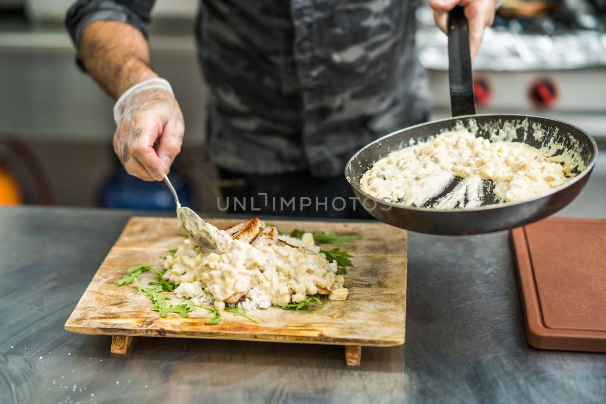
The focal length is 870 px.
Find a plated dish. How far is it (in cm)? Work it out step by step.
Position in the image: (248, 272)
Endpoints: (117, 283), (350, 263)
Span in the image = √((350 − 117)² + (283 − 263)²) = 234 px
Physical span ≈ 26.4 cm
Depth = focal length × physical span / span in the image = 870 × 26.4 / 234 = 98.2 cm
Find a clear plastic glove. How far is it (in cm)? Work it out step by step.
Position in the image: (148, 129)
Endpoints: (146, 180), (150, 79)
Span in the image = √((150 − 146)² + (180 − 79)²) = 101 px
Physical span ≈ 12.2 cm
Depth = focal length × physical span / span in the image = 870 × 12.2 / 101 = 105.1 cm
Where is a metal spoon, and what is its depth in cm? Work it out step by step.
Position in the image: (193, 223)
Endpoints: (164, 175), (212, 250)
Span in the image = √((212 − 164)² + (250 − 175)²) = 89 px
Physical span ≈ 10.1 cm
Depth = focal length × physical span / span in the image = 870 × 10.1 / 89 = 98.7 cm
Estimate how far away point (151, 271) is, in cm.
105.9
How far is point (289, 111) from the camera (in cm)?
129.1
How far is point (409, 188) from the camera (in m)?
0.983
